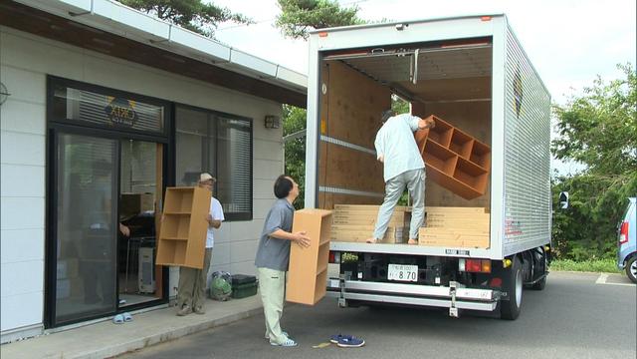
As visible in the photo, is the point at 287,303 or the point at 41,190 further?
the point at 287,303

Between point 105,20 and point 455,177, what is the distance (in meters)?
4.44

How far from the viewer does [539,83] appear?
864 cm

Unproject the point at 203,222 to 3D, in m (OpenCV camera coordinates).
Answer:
(-1.37, 0.51, 6.95)

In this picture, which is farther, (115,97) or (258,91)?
(258,91)

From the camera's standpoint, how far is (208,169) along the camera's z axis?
337 inches

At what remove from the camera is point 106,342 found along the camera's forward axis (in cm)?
568

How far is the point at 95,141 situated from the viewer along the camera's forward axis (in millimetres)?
6566

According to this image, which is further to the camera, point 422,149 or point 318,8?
point 318,8

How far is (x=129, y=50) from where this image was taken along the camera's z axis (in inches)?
259

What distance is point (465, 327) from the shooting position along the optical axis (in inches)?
278

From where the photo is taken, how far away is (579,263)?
15914mm

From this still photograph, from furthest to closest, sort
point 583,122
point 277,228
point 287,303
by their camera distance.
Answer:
point 583,122 > point 287,303 > point 277,228

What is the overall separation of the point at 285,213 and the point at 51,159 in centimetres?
246

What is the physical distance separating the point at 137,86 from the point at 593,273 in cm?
1175

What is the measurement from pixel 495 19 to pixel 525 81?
1589 mm

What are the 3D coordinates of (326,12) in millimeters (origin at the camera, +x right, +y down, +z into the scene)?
(285, -5626, 19750)

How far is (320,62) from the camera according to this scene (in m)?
6.71

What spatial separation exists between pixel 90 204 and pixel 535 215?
20.2ft

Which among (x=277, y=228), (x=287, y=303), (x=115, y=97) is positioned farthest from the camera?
(x=287, y=303)

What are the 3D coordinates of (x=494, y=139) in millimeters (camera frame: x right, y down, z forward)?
(1785, -409, 5945)

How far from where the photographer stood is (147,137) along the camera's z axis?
7348 mm

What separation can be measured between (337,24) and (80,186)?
1503cm
